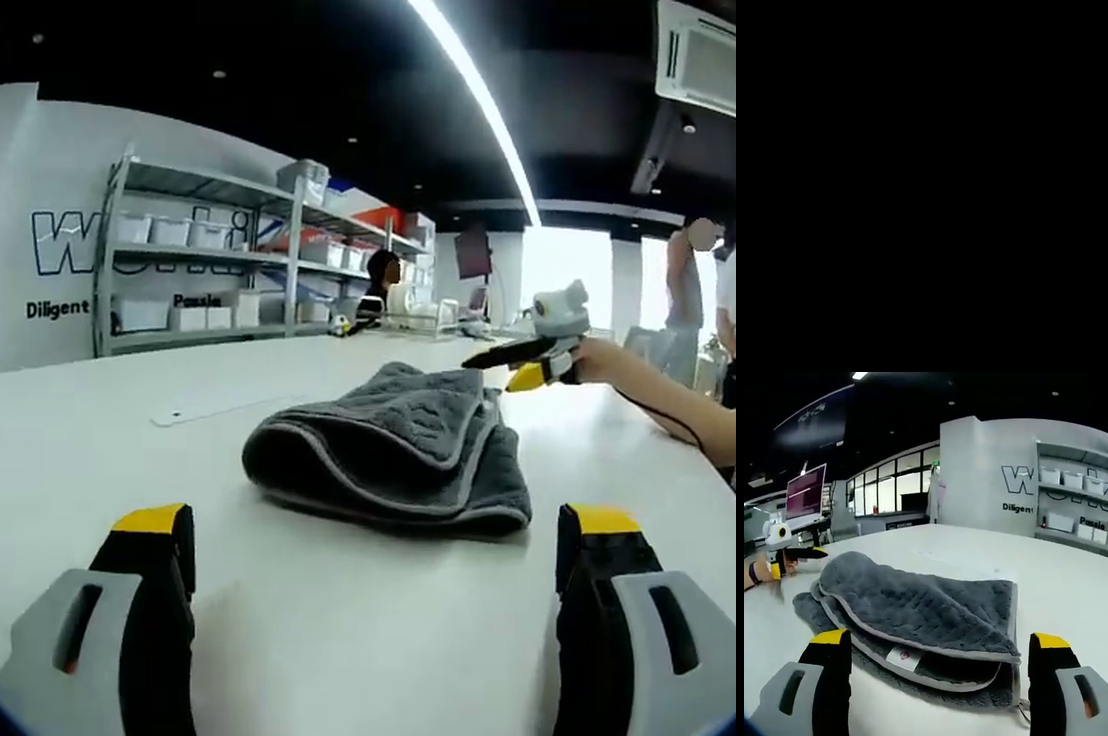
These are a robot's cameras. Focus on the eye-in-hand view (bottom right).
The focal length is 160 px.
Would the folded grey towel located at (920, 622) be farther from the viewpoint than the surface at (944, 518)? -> nope
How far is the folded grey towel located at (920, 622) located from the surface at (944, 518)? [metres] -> ~2.821 m
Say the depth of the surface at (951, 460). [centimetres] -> ~249.0 cm
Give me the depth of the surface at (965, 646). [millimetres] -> ~107 mm
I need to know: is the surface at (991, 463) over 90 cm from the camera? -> yep
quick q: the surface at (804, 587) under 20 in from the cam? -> yep
